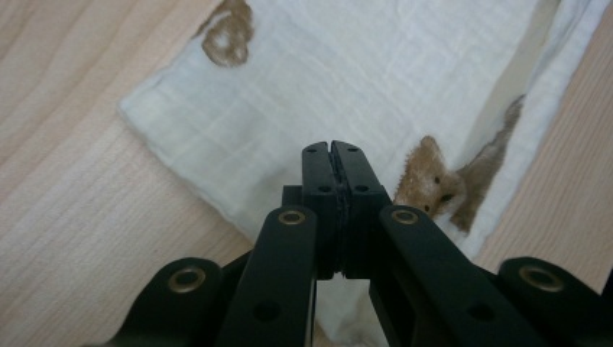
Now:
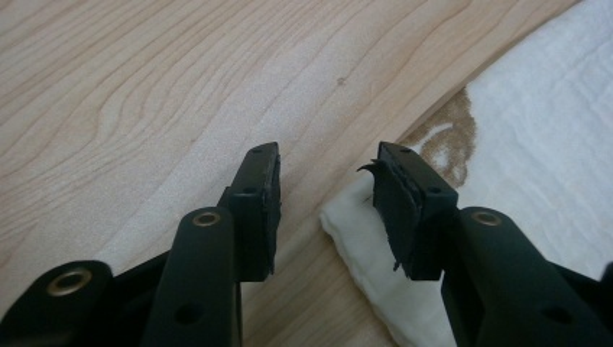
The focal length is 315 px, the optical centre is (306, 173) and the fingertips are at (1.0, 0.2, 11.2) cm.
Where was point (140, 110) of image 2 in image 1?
out of view
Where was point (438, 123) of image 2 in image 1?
[218, 12]
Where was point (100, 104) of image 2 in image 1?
out of view
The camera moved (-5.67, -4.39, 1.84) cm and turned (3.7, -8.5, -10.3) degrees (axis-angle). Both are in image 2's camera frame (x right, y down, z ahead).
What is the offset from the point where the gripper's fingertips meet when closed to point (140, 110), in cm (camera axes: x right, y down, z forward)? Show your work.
Same point in image 1: out of view, so can't triangulate
Depth by eye ≈ 11.9 cm
Right of the camera = (x - centre x) × depth / focal length = (140 - 306) × 11.9 / 315 = -6.3 cm
Down from the camera = (y - centre y) × depth / focal length = (110 - 173) × 11.9 / 315 = -2.4 cm
From the fingertips = (right, down, depth) - fingertips = (-6.3, -2.4, 11.9) - (1.0, 0.2, 11.2) = (-7.3, -2.6, 0.7) cm
Between the fingers? no
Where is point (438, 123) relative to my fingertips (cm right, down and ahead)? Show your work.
Same point in image 1: (218, 12)
Lens distortion: small
Without the rotation = (218, 12) rotated by (-3.7, 8.5, 10.3) degrees = (295, 32)
Parallax in x = 295 - 438 = -143 px
Pixels from centre = 295 - 306 = -11 px
Depth = (focal length × move right - pixels from centre × move ahead) / parallax = (315 × (-5.67) - (-11) × 1.84) / (-143) = (-1786.05 - (-20.24)) / (-143) = -1765.81 / (-143) = 12.3 cm
Right of the camera = (x - centre x) × depth / focal length = (438 - 306) × 12.3 / 315 = 5.2 cm
Down from the camera = (y - centre y) × depth / focal length = (123 - 173) × 12.3 / 315 = -2.0 cm
From the fingertips = (right, down, depth) - fingertips = (5.2, -2.0, 12.3) - (1.0, 0.2, 11.2) = (4.2, -2.2, 1.1) cm
Between the fingers? no
